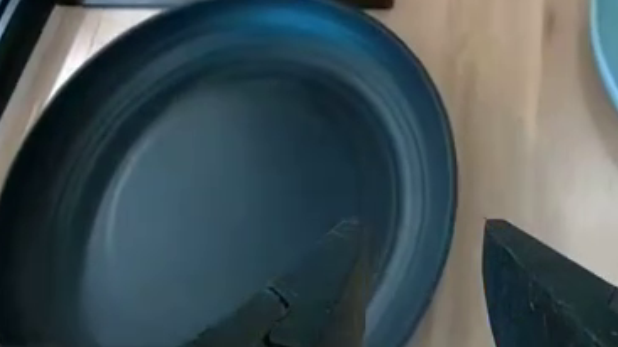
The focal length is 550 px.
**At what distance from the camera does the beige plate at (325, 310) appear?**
This image doesn't seem to have a beige plate in it.

**How far from the camera would you say the point at (169, 219) is?**
25.2 cm

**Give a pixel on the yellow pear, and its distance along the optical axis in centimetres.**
No yellow pear in view, so I can't say.

**How distant is the point at (457, 240) from the point at (436, 174)?**
2.9 cm

